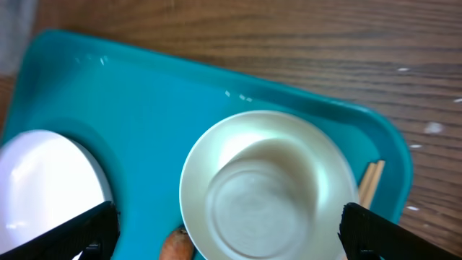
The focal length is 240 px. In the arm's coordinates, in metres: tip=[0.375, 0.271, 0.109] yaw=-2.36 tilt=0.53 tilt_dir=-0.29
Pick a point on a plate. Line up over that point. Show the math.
Plate: pixel (268, 136)
Going straight down, the gripper lands at: (243, 197)
Error right in the picture ≈ 0.009 m
Error up in the picture ≈ 0.032 m
Picture right, in the arm's axes = (cos(yaw), sin(yaw)) = (cos(-2.36), sin(-2.36)) = (-0.710, -0.704)
Picture up, in the arm's axes = (-sin(yaw), cos(yaw)) = (0.704, -0.710)
Move = error right × picture right + error up × picture up = 0.009 × (-0.710, -0.704) + 0.032 × (0.704, -0.710) = (0.016, -0.029) m
New position = tip + move = (0.375, 0.271) + (0.016, -0.029) = (0.391, 0.242) m
Distance to move = √(0.016² + (-0.029)²) = 0.033 m
Lined up before the move (within 0.02 m)? 0.033 ≥ 0.02, so no
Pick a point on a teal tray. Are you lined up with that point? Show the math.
Teal tray: pixel (127, 98)
Going straight down, the gripper lands at: (243, 197)
Error right in the picture ≈ -0.147 m
Error up in the picture ≈ 0.072 m
Picture right, in the arm's axes = (cos(yaw), sin(yaw)) = (cos(-2.36), sin(-2.36)) = (-0.710, -0.704)
Picture up, in the arm's axes = (-sin(yaw), cos(yaw)) = (0.704, -0.710)
Move = error right × picture right + error up × picture up = -0.147 × (-0.710, -0.704) + 0.072 × (0.704, -0.710) = (0.155, 0.052) m
New position = tip + move = (0.375, 0.271) + (0.155, 0.052) = (0.530, 0.323) m
Distance to move = √(0.155² + 0.052²) = 0.163 m
Lined up (within 0.02 m)? 0.163 ≥ 0.02, so no
